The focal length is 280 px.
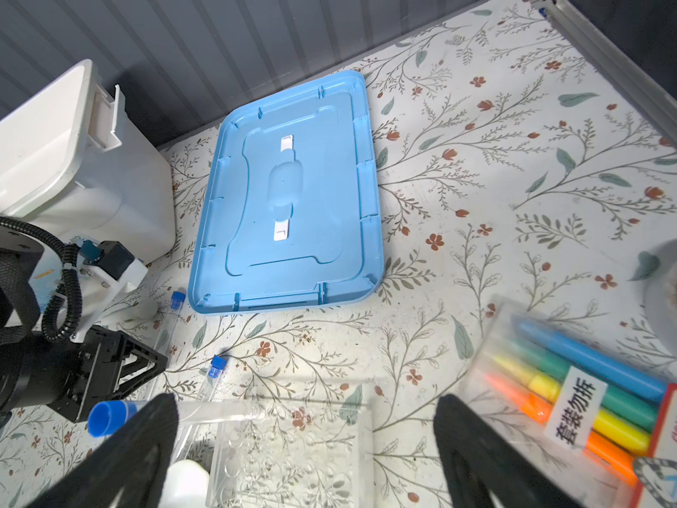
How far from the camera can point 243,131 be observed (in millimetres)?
453

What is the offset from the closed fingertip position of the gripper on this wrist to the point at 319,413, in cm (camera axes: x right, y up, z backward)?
(-0.7, -8.9, -17.1)

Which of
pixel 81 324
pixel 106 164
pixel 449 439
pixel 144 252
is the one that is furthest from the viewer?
pixel 144 252

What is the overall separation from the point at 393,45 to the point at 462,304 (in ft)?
1.262

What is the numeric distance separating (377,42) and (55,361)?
1.899ft

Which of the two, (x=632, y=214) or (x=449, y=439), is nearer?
(x=449, y=439)

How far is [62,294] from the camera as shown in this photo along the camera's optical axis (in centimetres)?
22.1

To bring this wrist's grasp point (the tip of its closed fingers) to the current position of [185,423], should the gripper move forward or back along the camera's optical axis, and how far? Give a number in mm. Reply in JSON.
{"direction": "forward", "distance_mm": 104}

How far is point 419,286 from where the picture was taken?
29.0cm

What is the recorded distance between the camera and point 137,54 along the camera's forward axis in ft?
1.361

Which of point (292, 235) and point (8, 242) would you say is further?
point (292, 235)

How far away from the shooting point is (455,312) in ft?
0.896

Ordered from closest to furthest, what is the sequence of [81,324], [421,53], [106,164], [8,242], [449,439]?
1. [449,439]
2. [8,242]
3. [81,324]
4. [106,164]
5. [421,53]

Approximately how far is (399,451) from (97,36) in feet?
2.075

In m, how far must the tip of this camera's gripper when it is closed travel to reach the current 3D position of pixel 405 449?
0.189

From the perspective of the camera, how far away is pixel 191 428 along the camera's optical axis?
0.944 ft

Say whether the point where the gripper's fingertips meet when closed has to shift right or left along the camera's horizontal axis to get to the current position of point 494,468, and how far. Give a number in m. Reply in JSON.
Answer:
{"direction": "right", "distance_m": 0.048}

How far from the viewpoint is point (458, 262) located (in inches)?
11.41

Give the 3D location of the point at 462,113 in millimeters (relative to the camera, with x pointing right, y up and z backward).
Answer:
(146, 159, -358)

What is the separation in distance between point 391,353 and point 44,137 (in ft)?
1.849

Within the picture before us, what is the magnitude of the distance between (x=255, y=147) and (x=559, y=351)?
41.7cm

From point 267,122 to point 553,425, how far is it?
46.5 centimetres

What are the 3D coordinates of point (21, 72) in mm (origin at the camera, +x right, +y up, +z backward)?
(-511, 276, -396)

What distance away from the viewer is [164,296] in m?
0.369

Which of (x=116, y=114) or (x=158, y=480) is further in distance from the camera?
(x=116, y=114)

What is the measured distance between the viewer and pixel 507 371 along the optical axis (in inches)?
9.19

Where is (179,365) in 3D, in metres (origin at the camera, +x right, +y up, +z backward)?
(-0.190, -0.124, -0.322)
